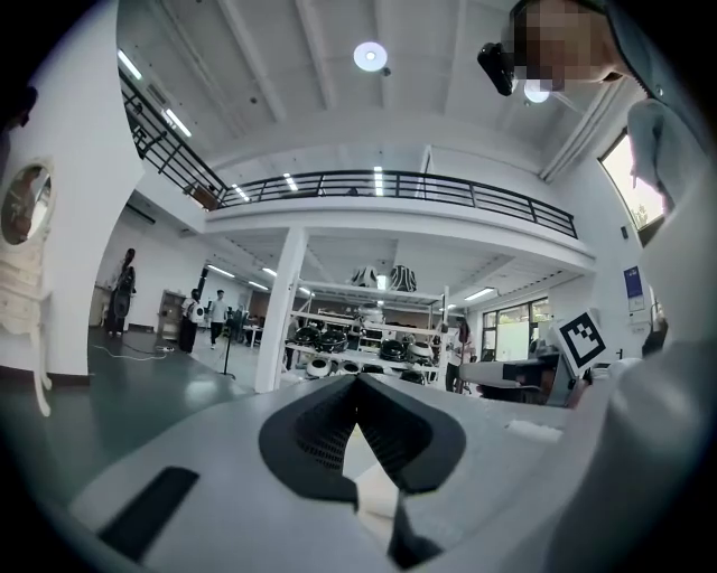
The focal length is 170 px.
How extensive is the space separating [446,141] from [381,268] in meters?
3.382

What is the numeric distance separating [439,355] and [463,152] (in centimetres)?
419.4

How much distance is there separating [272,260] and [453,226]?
4.483 metres

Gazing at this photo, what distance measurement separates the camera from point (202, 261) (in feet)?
12.487

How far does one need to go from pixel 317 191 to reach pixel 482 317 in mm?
7012

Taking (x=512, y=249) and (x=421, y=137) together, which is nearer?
(x=512, y=249)

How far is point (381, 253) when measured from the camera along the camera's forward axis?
11.154 feet

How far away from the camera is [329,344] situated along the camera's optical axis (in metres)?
1.946

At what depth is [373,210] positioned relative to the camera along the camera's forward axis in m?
2.205

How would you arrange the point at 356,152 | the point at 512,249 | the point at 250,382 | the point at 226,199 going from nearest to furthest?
the point at 512,249 < the point at 250,382 < the point at 226,199 < the point at 356,152

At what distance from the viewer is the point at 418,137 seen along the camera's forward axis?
2952 mm

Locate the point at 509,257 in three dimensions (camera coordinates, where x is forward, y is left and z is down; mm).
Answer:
(2243, -2493, -488)

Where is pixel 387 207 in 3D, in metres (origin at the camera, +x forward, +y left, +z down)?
(2.115, -0.378, -1.065)

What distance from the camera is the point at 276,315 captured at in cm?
204.8

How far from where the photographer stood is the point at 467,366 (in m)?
0.194

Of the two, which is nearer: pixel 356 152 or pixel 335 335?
pixel 335 335

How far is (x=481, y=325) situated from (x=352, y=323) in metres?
6.259

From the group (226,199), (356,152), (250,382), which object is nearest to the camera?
(250,382)

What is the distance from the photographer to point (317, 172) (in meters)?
2.825

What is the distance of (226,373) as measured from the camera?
2616 mm

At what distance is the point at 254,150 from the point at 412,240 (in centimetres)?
500.6

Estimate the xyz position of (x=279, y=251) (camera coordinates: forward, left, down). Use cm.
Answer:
(389.7, 194.7, -89.0)
